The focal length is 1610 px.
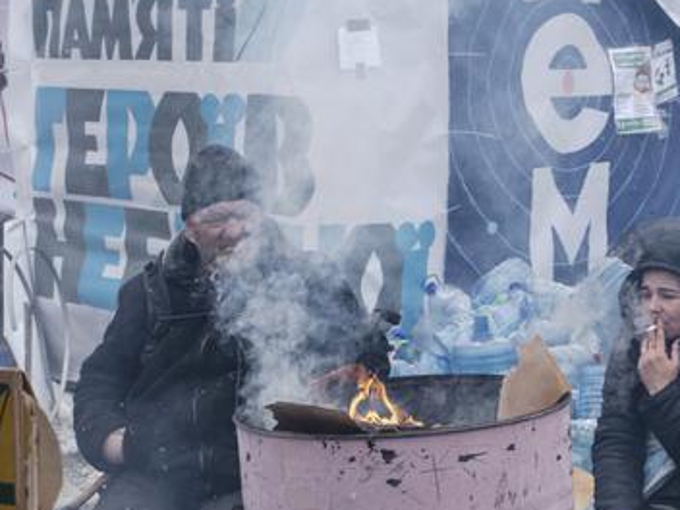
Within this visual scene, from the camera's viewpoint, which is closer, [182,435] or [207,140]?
[182,435]

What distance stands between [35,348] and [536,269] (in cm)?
271

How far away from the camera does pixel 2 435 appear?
2.50 m

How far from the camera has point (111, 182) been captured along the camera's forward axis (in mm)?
8220

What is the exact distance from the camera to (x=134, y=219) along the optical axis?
813 cm

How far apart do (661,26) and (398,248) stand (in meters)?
2.01

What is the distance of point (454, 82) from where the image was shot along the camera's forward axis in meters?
7.62

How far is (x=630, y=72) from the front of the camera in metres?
8.31

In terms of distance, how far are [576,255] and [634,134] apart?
71 centimetres

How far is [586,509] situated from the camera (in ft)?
16.8

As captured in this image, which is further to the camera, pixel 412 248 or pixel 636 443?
pixel 412 248

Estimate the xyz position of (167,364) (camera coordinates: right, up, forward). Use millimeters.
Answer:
(-531, -336, 4964)

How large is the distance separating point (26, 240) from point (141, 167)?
1085 millimetres

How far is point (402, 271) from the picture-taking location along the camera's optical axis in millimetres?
7617

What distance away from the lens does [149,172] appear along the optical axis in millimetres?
8007

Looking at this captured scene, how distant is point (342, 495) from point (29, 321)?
18.4 feet

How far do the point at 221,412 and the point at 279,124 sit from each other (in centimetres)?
283

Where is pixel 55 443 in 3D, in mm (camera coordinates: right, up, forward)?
(-470, -311, 2662)

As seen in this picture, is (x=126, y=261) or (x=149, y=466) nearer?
(x=149, y=466)

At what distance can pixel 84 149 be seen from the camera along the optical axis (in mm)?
8381

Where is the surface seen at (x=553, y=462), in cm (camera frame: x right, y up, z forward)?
(47, -45, 350)
